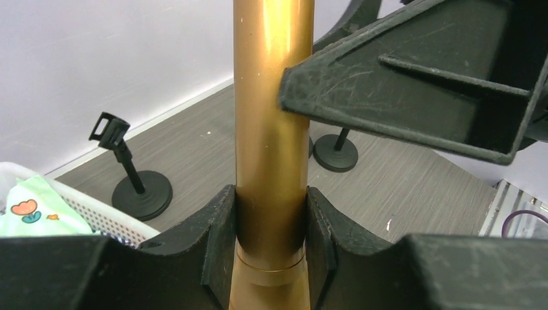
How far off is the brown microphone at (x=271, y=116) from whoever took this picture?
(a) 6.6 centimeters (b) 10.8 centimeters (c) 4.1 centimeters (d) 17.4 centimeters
b
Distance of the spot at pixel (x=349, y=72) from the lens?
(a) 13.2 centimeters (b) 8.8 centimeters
b
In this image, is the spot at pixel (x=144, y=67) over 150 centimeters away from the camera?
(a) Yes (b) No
b
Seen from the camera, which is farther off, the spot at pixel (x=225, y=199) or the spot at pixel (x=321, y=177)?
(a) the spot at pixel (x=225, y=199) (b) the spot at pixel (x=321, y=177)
b
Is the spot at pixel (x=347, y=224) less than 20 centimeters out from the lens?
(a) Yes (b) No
a
